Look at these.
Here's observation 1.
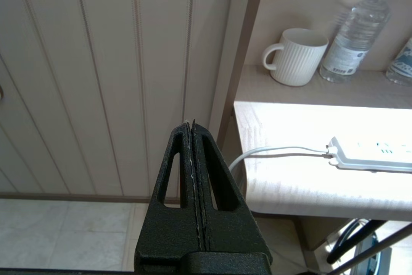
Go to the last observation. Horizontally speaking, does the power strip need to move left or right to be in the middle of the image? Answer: left
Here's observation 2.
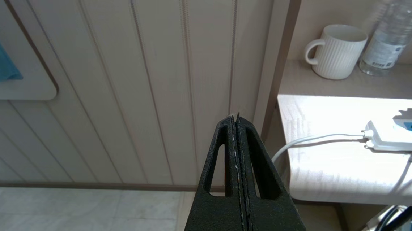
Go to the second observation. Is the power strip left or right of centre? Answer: right
